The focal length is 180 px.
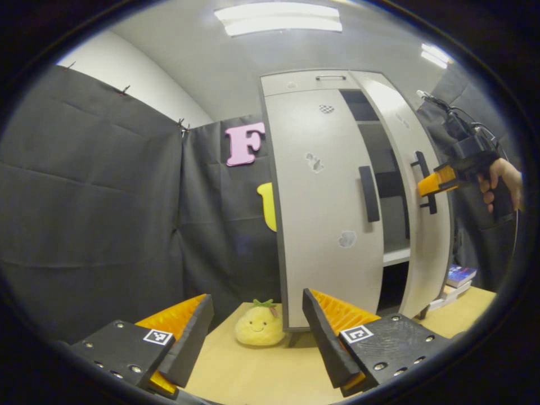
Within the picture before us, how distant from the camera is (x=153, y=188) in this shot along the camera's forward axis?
2.818 ft

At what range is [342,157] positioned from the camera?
437mm

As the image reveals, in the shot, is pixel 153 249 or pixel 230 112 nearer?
pixel 153 249

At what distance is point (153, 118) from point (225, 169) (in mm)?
672

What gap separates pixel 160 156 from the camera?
949 mm

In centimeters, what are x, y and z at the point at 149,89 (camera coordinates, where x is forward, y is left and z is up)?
(113.0, 115.5, 130.0)

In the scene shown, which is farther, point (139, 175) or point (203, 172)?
point (203, 172)

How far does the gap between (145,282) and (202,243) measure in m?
0.44

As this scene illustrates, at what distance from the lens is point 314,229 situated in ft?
1.41

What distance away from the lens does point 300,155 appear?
1.521ft

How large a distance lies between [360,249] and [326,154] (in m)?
0.29

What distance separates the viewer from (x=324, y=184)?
1.438ft

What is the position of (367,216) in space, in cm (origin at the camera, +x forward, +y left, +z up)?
(40.1, -24.2, -3.8)

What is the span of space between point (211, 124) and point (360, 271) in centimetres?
136.7

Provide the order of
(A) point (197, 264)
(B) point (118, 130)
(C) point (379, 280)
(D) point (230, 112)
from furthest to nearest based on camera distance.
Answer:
1. (D) point (230, 112)
2. (A) point (197, 264)
3. (B) point (118, 130)
4. (C) point (379, 280)

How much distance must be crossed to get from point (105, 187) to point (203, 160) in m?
0.68

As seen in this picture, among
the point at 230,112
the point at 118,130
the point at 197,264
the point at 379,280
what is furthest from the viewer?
the point at 230,112

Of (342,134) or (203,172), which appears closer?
(342,134)

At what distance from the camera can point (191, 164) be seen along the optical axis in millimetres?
1103

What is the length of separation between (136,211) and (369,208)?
963mm

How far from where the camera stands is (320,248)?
16.50 inches

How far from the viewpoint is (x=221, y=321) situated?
91.2 centimetres

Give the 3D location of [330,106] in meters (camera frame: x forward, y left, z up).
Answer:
(0.469, -0.197, 0.343)
